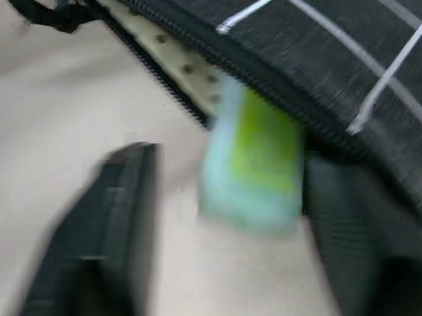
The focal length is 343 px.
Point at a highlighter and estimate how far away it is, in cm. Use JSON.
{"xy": [254, 161], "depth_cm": 8.4}
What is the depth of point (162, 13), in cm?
9.7
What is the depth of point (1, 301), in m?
0.171
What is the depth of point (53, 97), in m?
0.209
